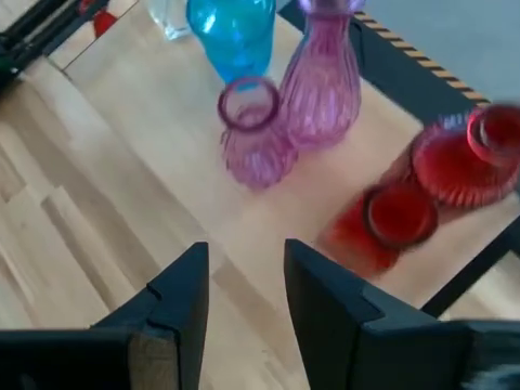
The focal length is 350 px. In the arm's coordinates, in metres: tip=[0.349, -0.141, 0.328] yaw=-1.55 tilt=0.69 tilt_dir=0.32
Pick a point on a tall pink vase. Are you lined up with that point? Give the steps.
Tall pink vase: at (321, 86)
Spot straight below the gripper: (289, 289)
Error right in the image ≈ 0.037 m
Error up in the image ≈ 0.128 m
Image right, in the arm's axes = (cos(yaw), sin(yaw)) = (cos(-1.55), sin(-1.55)) = (0.021, -1.000)
Image up, in the arm's axes = (-sin(yaw), cos(yaw)) = (1.000, 0.021)
Move = error right × image right + error up × image up = 0.037 × (0.021, -1.000) + 0.128 × (1.000, 0.021) = (0.129, -0.034) m
Target = tip + move = (0.349, -0.141) + (0.129, -0.034) = (0.478, -0.175) m
Length of the move = √(0.129² + (-0.034)²) = 0.133 m
Lined up (within 0.02 m)? 0.133 ≥ 0.02, so no
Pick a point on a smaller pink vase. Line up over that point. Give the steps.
Smaller pink vase: at (261, 155)
Spot straight below the gripper: (289, 289)
Error right in the image ≈ -0.007 m
Error up in the image ≈ 0.087 m
Image right, in the arm's axes = (cos(yaw), sin(yaw)) = (cos(-1.55), sin(-1.55)) = (0.021, -1.000)
Image up, in the arm's axes = (-sin(yaw), cos(yaw)) = (1.000, 0.021)
Move = error right × image right + error up × image up = -0.007 × (0.021, -1.000) + 0.087 × (1.000, 0.021) = (0.087, 0.009) m
Target = tip + move = (0.349, -0.141) + (0.087, 0.009) = (0.436, -0.132) m
Length of the move = √(0.087² + 0.009²) = 0.087 m
Lined up to begin with (within 0.02 m)? 0.087 ≥ 0.02, so no
